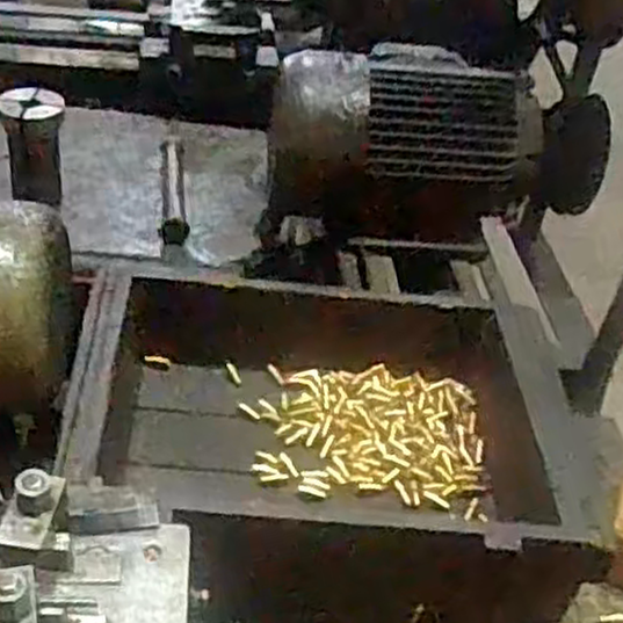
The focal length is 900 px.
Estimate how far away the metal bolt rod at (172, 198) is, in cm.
99.8
